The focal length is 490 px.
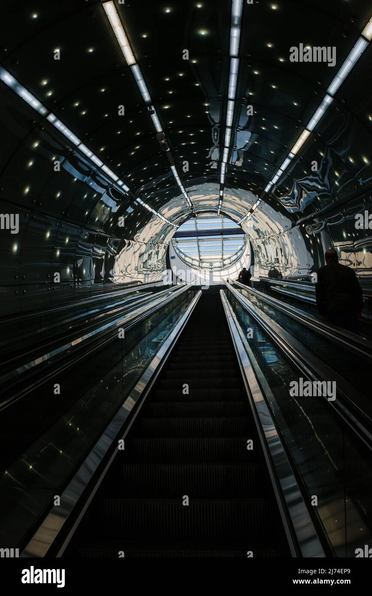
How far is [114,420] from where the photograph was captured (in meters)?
5.14

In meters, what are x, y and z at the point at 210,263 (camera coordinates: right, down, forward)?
(3.11, -4.37, 61.12)

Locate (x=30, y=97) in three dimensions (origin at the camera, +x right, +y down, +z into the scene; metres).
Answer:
(-2.53, -3.27, 7.98)

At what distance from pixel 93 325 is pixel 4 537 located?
162 inches

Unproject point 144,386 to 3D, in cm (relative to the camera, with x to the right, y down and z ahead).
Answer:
(-56, 121, 670)

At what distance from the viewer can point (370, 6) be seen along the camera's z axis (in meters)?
6.23

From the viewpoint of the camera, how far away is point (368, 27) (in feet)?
21.6

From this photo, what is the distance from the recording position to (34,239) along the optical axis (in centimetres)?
1135

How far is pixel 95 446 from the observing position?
436 cm

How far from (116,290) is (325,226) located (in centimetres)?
924

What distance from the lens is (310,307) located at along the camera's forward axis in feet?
31.0

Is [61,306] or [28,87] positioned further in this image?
[61,306]

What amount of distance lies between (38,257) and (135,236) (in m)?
12.2

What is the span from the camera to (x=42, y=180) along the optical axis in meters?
10.5

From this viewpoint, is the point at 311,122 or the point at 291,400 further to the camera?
the point at 311,122

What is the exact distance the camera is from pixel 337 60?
7.61 m

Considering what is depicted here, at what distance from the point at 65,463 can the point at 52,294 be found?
31.2 feet

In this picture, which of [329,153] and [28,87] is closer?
[28,87]

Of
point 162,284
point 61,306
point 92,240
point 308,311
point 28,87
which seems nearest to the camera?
point 28,87

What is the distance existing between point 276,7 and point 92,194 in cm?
805

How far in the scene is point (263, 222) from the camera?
2542cm

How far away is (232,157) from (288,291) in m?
6.02

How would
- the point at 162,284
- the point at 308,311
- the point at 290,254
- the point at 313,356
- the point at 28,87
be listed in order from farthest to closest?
the point at 162,284
the point at 290,254
the point at 308,311
the point at 28,87
the point at 313,356
